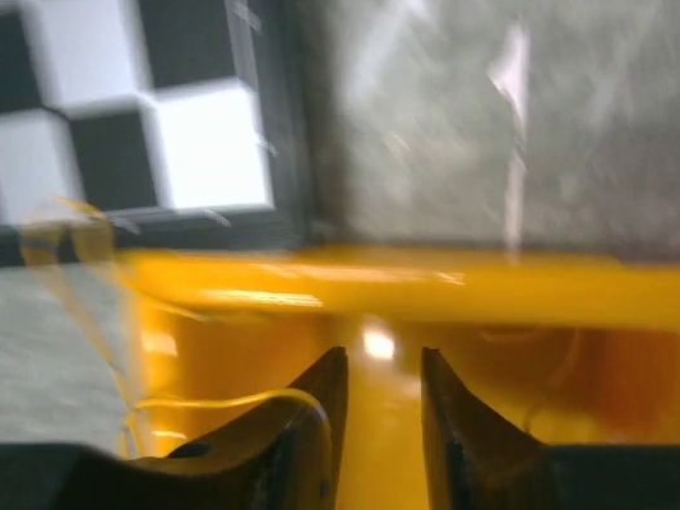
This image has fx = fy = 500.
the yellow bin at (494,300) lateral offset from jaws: 2.3 cm to the right
